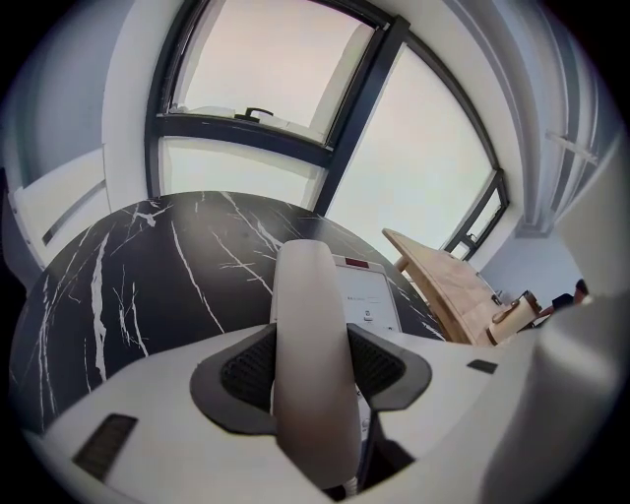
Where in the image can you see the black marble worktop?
(148, 275)

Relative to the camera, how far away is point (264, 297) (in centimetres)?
18.6

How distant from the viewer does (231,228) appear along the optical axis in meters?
0.274

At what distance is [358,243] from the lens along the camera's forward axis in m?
0.419

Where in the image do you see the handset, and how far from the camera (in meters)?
(306, 295), 0.096 meters

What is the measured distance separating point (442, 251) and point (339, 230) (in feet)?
2.493

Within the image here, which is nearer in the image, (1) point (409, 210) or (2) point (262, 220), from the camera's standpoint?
(2) point (262, 220)

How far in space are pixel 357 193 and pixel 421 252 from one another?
52.8cm

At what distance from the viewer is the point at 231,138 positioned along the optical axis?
0.503 m

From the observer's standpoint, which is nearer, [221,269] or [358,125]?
[221,269]

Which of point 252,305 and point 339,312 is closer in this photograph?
point 339,312

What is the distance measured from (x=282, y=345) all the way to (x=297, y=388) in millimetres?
27

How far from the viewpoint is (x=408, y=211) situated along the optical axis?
1.013 meters

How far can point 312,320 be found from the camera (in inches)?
3.38

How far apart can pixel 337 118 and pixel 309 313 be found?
79.8 cm

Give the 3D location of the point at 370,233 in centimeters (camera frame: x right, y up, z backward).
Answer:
(43.8, 13.5, -109.6)

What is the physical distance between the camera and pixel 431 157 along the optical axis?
74.7 centimetres

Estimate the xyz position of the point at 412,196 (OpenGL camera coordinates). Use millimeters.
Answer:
(724, 402, -932)

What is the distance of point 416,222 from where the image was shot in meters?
1.103
